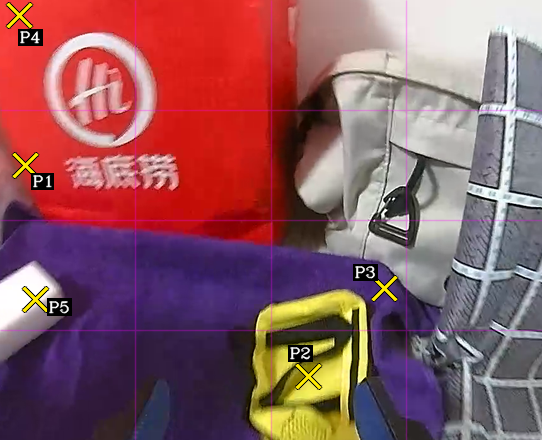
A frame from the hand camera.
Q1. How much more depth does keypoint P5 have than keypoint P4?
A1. Behind keypoint P4, at a greater camera distance, sits keypoint P5, by 2 in.

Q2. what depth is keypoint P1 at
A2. The scene depth at keypoint P1 is 11 in.

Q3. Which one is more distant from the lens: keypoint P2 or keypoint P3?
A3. Between keypoint P2 and keypoint P3, the one lying at greater depth is keypoint P3.

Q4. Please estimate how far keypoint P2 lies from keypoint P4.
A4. Straight-line distance, keypoint P2 to keypoint P4: 12 in.

